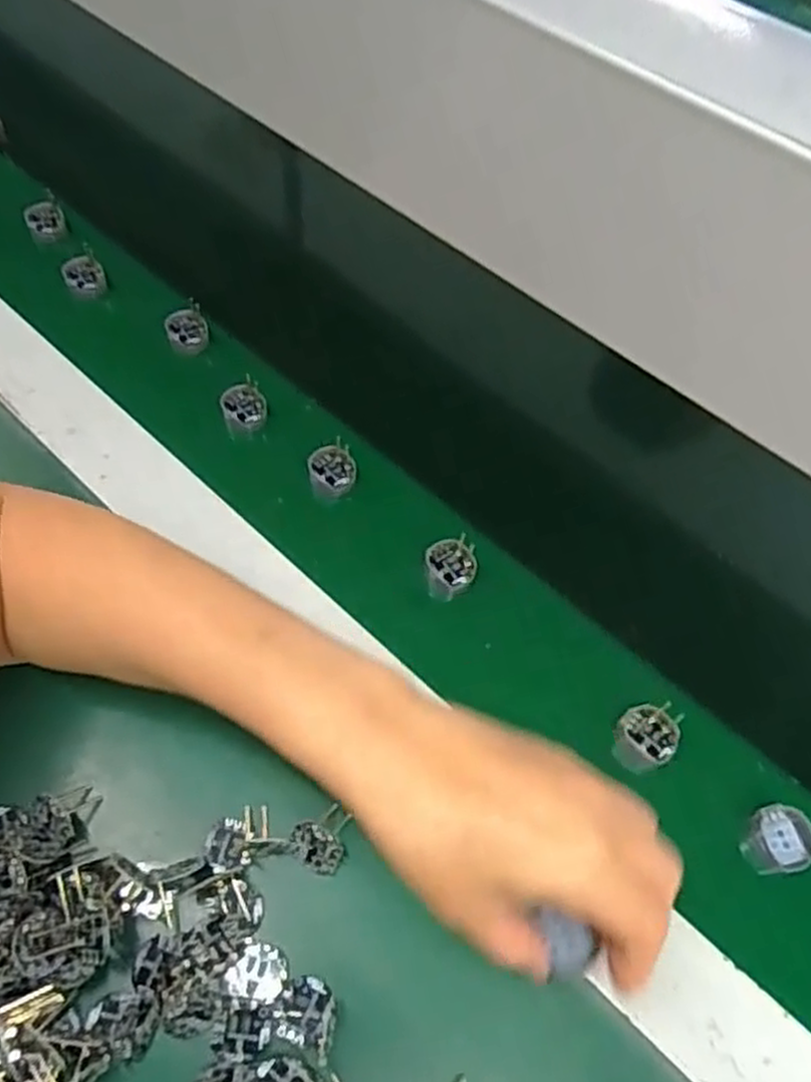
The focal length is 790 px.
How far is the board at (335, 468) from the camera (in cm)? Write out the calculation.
Endpoints: (319, 447), (345, 495)
Actual span ~ 3.3 cm
Apparent span = sqrt((345 - 319)**2 + (495 - 447)**2) = 55 px
Depth = focal length * actual span / apparent span = 790 * 3.3 / 55 = 47.4 cm
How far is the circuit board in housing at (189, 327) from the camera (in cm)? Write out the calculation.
Endpoints: (188, 307), (188, 354)
Actual span ~ 3.2 cm
Apparent span = 354 - 307 = 47 px
Depth = focal length * actual span / apparent span = 790 * 3.2 / 47 = 53.8 cm
